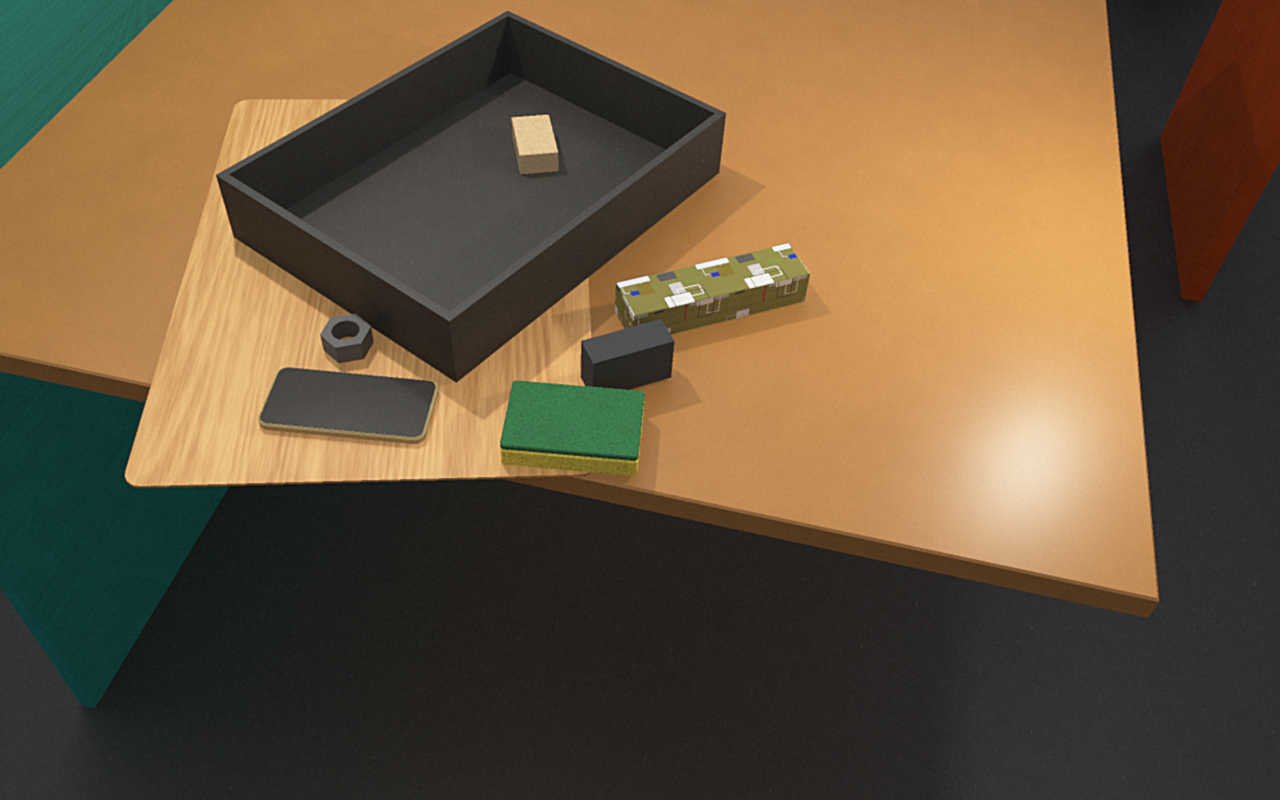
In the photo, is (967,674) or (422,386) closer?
(422,386)

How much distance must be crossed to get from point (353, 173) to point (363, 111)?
6.5 centimetres

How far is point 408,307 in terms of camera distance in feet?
3.176

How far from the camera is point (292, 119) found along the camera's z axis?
4.078 ft

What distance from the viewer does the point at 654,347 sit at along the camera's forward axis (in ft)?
3.181

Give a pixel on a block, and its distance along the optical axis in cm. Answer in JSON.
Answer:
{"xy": [628, 357], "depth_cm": 96.5}

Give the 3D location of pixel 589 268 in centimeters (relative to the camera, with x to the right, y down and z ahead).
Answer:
(-4.8, -12.6, 108.5)

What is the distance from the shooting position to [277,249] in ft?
3.487

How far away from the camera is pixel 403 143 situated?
1218mm

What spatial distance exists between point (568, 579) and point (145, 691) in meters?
0.609

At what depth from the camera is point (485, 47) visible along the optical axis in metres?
1.259

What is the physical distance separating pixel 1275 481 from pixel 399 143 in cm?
155.4

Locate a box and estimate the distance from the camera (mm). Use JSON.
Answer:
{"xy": [534, 144], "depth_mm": 1184}

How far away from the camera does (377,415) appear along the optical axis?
95.4 cm

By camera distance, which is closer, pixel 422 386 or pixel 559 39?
pixel 422 386

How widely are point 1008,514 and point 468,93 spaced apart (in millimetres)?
746

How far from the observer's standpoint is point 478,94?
1285 millimetres

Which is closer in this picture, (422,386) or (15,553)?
(422,386)

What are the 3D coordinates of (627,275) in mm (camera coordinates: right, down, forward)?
(-12, -121, 1100)
